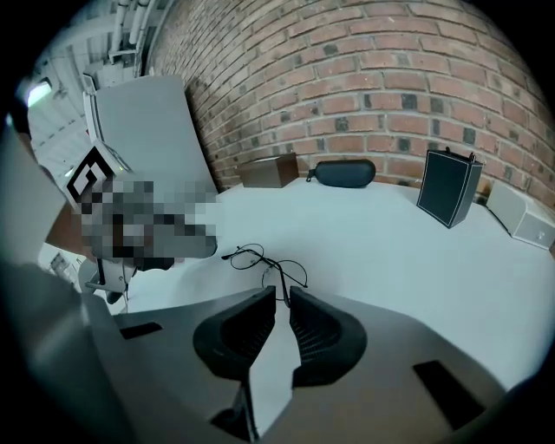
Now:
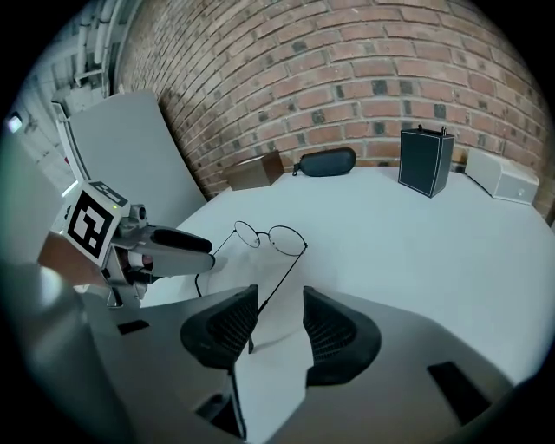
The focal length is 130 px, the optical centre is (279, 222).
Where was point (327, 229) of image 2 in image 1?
[331, 245]
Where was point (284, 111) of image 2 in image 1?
[307, 114]
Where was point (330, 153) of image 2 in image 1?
[349, 163]
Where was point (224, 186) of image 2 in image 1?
[236, 181]
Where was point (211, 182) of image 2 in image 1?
[225, 175]
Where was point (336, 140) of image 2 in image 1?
[357, 151]
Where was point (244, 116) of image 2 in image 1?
[267, 114]
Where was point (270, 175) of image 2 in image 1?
[284, 177]
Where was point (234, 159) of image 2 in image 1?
[251, 155]
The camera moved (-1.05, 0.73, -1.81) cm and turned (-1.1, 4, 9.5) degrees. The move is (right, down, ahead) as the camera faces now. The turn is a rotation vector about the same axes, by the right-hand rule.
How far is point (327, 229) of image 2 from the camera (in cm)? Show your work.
Match in image 1: (331, 245)
Lens distortion: small
With the camera's turn undone = (331, 245) rotated by (1.1, -4, -9.5) degrees = (323, 234)
Shift in y = 234 - 229 = 5 px, too small to triangulate
Depth by eye ≈ 20.8 cm
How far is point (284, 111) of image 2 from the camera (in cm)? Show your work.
Match in image 1: (307, 114)
Lens distortion: too large to triangulate
Depth by eye ≈ 35.6 cm
